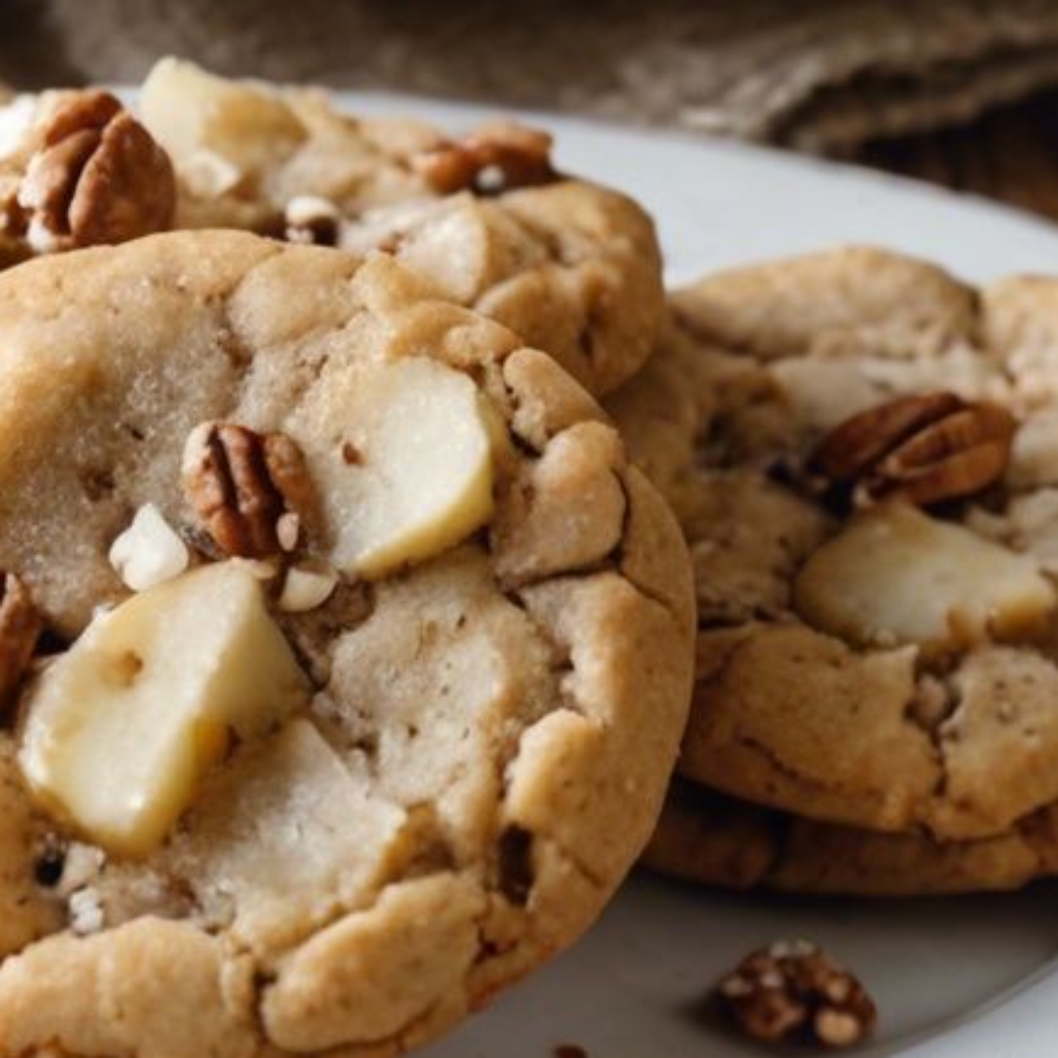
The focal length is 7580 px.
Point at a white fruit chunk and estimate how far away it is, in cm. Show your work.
Pixel: (152, 707)
Endpoints: (42, 812), (257, 602)
Size in the image = sqrt((257 - 42)^2 + (812 - 602)^2) = 301 px
True size: about 2.2 cm
Distance from the camera = focal length * true size / size in the image = 7580 * 2.2 / 301 = 55.4 cm
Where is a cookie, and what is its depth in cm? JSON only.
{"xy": [177, 687], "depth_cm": 56.1}
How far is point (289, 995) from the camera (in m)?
0.55
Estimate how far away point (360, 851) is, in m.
0.56
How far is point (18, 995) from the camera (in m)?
0.55
